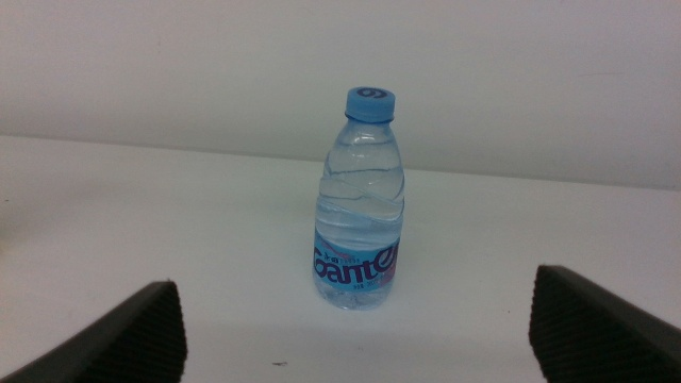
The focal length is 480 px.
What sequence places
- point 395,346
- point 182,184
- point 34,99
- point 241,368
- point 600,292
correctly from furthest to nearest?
point 34,99, point 182,184, point 395,346, point 241,368, point 600,292

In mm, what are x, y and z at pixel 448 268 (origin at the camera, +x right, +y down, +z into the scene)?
(106, 68, 441)

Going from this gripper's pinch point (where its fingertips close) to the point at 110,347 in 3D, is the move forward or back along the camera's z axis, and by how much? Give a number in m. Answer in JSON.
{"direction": "back", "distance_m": 0.027}

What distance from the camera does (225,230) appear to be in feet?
1.515

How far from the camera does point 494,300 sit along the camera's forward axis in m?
0.409

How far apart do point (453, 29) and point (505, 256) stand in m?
0.269

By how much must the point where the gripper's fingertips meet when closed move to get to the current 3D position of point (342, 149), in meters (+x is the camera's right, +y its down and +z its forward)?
(-0.001, -0.062, 0.202)

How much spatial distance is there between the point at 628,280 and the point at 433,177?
23.8 cm

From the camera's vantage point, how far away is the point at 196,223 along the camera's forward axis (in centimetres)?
46.6

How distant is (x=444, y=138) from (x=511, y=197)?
0.377 ft

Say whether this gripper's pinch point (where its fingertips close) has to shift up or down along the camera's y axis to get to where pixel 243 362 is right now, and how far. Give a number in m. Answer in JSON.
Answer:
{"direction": "down", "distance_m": 0.083}

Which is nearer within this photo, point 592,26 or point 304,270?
point 304,270

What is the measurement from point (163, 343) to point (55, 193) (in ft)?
1.484

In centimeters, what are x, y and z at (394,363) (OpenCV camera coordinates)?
(4.3, 12.0, 34.0)

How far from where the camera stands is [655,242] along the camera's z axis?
51.1 centimetres

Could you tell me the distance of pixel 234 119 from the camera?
2.044 ft

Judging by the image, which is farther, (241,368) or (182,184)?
(182,184)

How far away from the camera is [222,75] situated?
59.4cm

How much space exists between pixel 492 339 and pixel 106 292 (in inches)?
11.78

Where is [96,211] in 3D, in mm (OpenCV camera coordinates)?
(-231, 17, 471)

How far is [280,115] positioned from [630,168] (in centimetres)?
47.0

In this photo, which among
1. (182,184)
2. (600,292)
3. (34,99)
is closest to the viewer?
(600,292)

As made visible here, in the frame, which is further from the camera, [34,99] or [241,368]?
[34,99]

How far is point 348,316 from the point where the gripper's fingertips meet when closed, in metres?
0.267

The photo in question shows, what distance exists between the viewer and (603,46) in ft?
1.848

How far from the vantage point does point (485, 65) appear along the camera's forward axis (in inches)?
22.77

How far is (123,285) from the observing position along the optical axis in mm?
383
